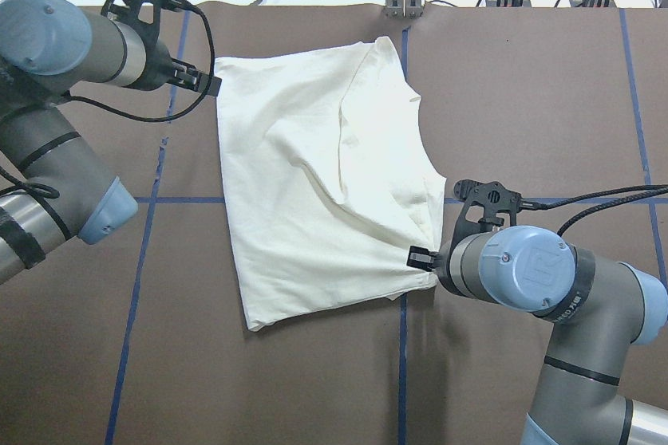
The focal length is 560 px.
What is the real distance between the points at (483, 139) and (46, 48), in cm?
61.6
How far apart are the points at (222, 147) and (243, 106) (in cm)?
8.1
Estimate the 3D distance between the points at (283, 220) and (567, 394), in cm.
51.3
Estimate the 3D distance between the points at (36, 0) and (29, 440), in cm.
56.7
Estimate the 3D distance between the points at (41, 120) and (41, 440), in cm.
44.0
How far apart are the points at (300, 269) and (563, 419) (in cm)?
45.4
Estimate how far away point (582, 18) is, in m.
1.03
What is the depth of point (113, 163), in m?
0.92
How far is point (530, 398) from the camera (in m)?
0.79
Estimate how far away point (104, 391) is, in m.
0.79
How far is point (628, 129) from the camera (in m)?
0.95
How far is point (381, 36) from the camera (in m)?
1.00
